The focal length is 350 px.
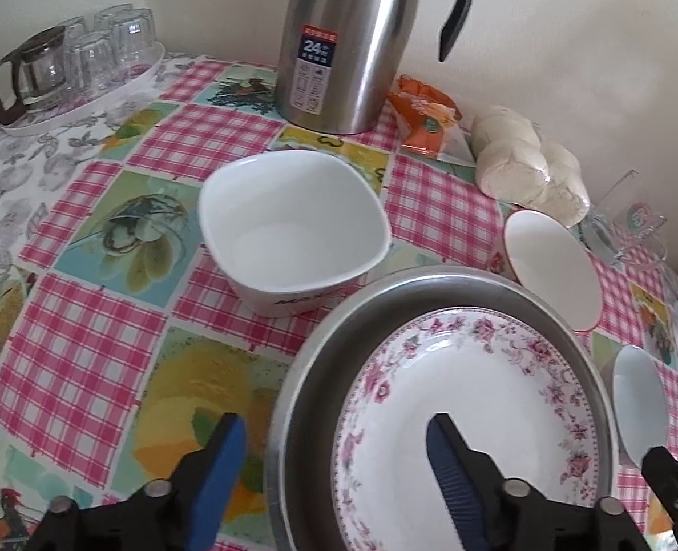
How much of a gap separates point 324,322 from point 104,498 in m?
0.171

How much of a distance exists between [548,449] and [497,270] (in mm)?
131

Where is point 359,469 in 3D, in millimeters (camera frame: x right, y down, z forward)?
(10, 92, 149)

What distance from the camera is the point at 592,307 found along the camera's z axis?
234 mm

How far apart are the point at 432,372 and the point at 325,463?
86mm

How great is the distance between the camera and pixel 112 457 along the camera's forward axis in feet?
0.512

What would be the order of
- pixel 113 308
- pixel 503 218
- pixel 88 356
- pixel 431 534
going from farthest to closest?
pixel 503 218, pixel 113 308, pixel 88 356, pixel 431 534

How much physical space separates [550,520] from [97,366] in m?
0.244

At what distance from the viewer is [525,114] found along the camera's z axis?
0.426m

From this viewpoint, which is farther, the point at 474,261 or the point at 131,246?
the point at 474,261

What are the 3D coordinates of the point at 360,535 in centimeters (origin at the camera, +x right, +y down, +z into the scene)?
(1.0, 11.5, 12.5)

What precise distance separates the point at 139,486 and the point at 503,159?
405 mm

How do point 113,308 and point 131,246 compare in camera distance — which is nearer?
point 113,308

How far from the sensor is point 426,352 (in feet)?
0.631

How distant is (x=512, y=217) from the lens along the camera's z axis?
9.90 inches

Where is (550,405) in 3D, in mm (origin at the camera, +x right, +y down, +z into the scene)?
(144, 82, 193)

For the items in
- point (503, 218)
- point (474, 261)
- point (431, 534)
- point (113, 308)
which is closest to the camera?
point (431, 534)

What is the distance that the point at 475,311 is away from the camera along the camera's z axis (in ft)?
0.649

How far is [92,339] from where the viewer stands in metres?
0.192

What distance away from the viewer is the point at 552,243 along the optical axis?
27.6cm

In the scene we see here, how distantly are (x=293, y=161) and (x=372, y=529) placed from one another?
22.8cm

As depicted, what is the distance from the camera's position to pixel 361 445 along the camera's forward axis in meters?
0.157

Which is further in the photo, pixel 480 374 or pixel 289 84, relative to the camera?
pixel 289 84
